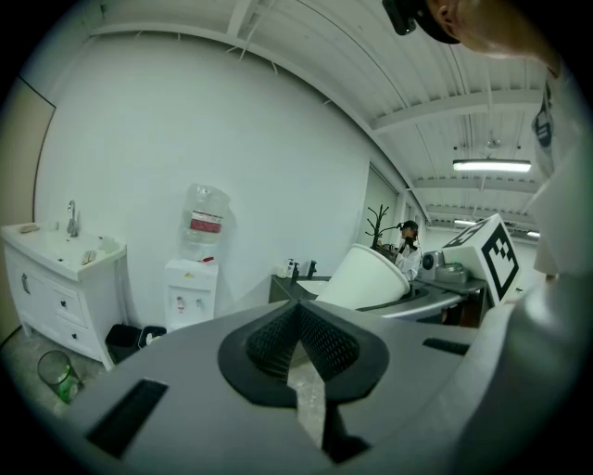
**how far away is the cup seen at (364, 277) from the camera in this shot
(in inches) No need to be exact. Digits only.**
5

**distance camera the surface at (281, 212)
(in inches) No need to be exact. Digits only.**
46

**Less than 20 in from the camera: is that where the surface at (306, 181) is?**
no

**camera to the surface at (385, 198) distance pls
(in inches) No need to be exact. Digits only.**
92

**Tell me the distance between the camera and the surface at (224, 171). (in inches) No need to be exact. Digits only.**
35

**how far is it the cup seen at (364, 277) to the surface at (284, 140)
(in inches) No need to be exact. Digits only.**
51

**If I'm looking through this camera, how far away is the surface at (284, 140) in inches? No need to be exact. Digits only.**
42

